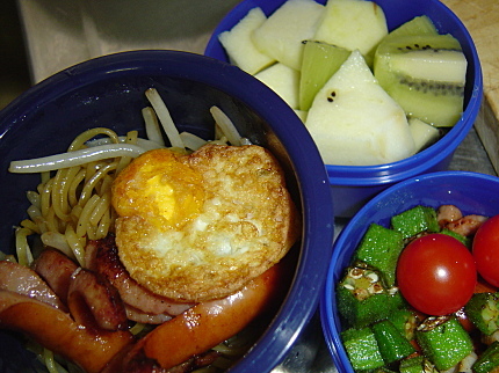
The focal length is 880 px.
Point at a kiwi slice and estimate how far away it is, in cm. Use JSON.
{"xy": [424, 75], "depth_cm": 34.9}
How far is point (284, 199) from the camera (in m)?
0.274
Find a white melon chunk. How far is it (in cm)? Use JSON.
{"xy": [358, 119], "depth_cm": 34.0}
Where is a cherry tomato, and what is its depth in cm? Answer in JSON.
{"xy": [436, 273], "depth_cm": 30.6}
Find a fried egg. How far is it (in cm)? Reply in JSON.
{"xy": [202, 220], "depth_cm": 27.2}
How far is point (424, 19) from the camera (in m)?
0.370
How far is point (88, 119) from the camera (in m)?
0.294
